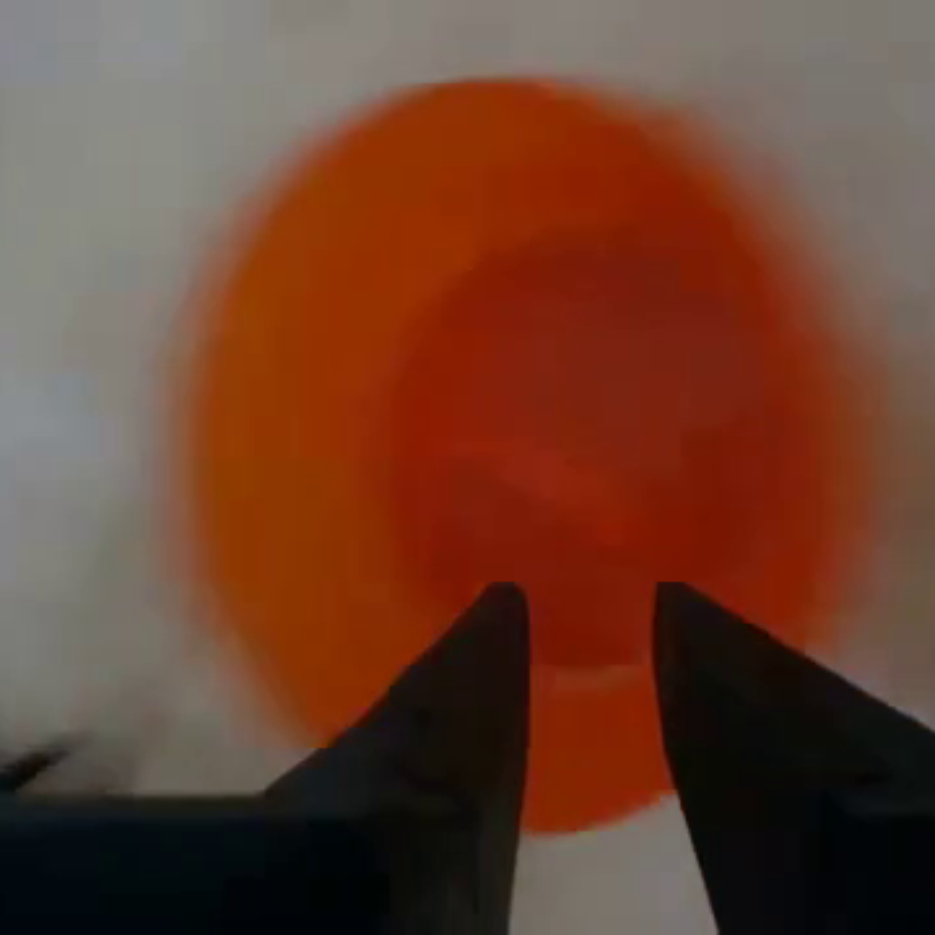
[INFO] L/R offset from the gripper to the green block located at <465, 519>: not visible
[INFO] small red-orange bowl (x, y): <528, 390>
